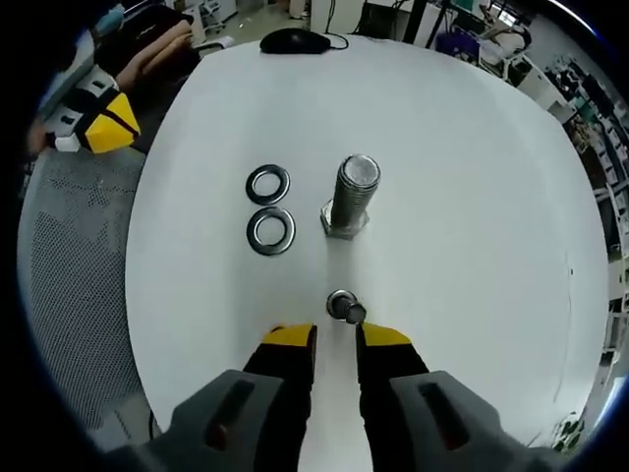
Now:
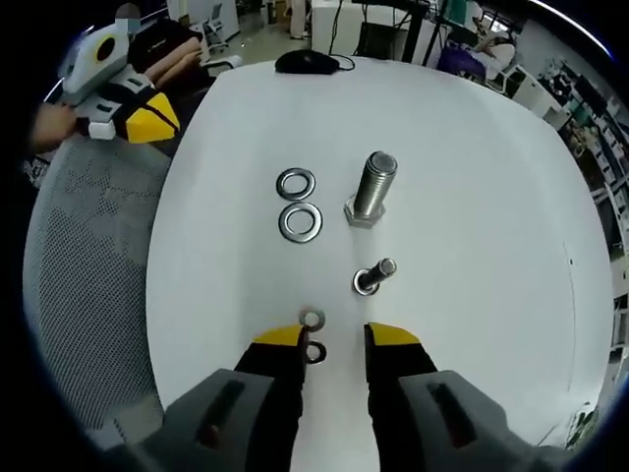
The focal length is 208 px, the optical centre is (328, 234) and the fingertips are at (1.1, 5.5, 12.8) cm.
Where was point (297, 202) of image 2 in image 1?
[269, 206]
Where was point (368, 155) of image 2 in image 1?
[343, 160]
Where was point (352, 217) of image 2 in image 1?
[329, 228]
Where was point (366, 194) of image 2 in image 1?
[343, 208]
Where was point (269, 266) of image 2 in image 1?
[238, 281]
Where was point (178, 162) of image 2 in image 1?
[151, 161]
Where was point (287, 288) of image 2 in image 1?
[258, 303]
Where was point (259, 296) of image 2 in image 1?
[230, 308]
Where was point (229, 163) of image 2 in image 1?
[200, 162]
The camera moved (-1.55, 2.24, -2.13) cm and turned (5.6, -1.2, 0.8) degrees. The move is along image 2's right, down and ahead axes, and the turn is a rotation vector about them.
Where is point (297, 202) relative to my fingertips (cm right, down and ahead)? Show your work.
In image 1: (269, 206)
Lens distortion: small
Corrected for the turn = (269, 206) rotated by (-5.6, 1.2, -0.8) degrees = (274, 227)
Disparity in y = 227 - 202 = 25 px
Pixels from centre = 227 - 234 = -7 px
Depth = (focal length × move down - pixels from centre × move ahead) / disparity = (208 × 2.24 - (-7) × (-2.13)) / 25 = (465.92 - 14.91) / 25 = 451.01 / 25 = 18.0 cm
Right of the camera = (x - centre x) × depth / focal length = (297 - 328) × 18.0 / 208 = -2.7 cm
Down from the camera = (y - centre y) × depth / focal length = (202 - 234) × 18.0 / 208 = -2.8 cm
Offset = (right, down, depth) - fingertips = (-2.7, -2.8, 18.0) - (1.1, 5.5, 12.8) = (-3.8, -8.3, 5.2) cm
If I closed now, would that point be between the fingertips? no
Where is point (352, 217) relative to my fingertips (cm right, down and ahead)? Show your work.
In image 1: (329, 228)
Lens distortion: small
Corrected for the turn = (329, 228) rotated by (-5.6, 1.2, -0.8) degrees = (333, 248)
Disparity in y = 248 - 217 = 31 px
Pixels from centre = 248 - 234 = 14 px
Depth = (focal length × move down - pixels from centre × move ahead) / disparity = (208 × 2.24 - 14 × (-2.13)) / 31 = (465.92 - (-29.82)) / 31 = 495.74 / 31 = 16.0 cm
Right of the camera = (x - centre x) × depth / focal length = (352 - 328) × 16.0 / 208 = 1.8 cm
Down from the camera = (y - centre y) × depth / focal length = (217 - 234) × 16.0 / 208 = -1.3 cm
Offset = (right, down, depth) - fingertips = (1.8, -1.3, 16.0) - (1.1, 5.5, 12.8) = (0.7, -6.8, 3.2) cm
If I closed now, would that point be between the fingertips? no
